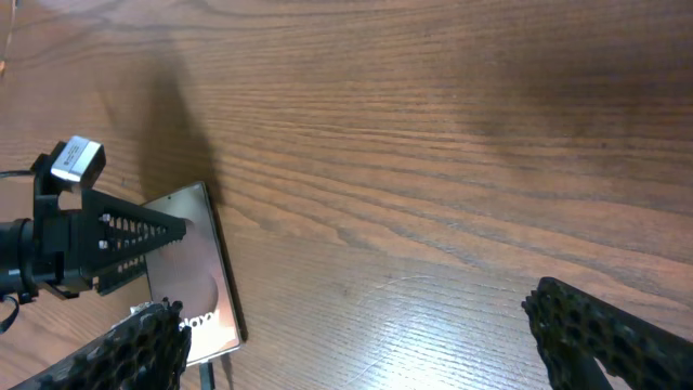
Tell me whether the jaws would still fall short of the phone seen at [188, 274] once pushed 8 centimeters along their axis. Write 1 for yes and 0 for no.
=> 1
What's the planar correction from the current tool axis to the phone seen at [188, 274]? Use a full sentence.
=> The in-plane displacement from the gripper axis to the phone seen at [188, 274] amounts to 0.149 meters to the left and 0.139 meters down.
